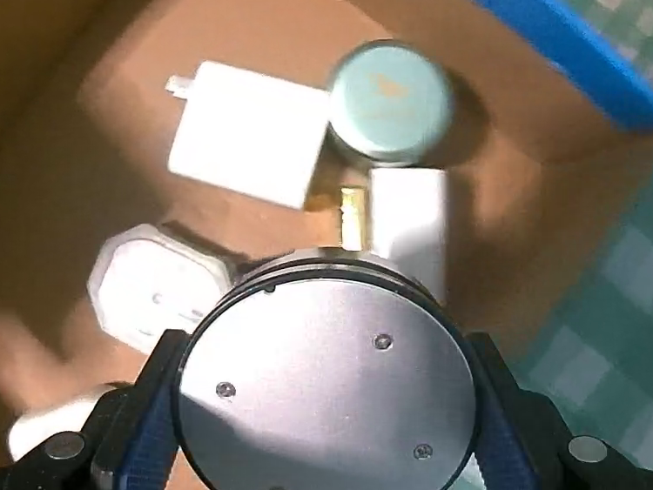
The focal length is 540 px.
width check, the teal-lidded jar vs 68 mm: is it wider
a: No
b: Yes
a

